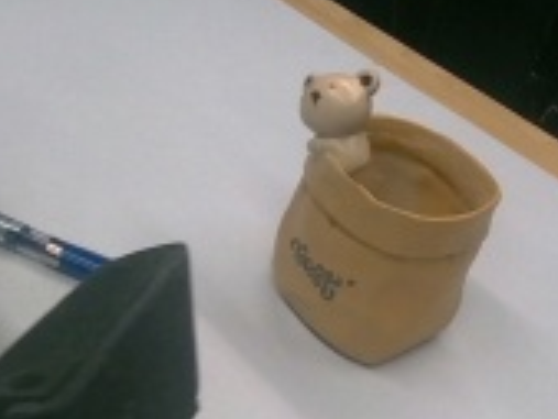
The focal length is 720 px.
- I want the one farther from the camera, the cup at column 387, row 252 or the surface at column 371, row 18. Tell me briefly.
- My answer is the surface at column 371, row 18.
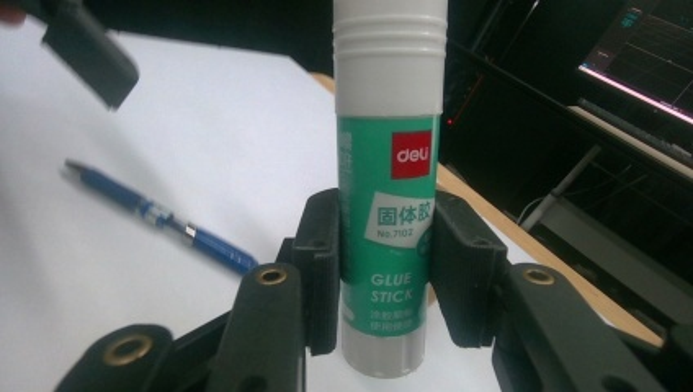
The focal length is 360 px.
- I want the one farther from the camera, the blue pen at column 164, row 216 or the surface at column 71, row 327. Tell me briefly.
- My answer is the blue pen at column 164, row 216.
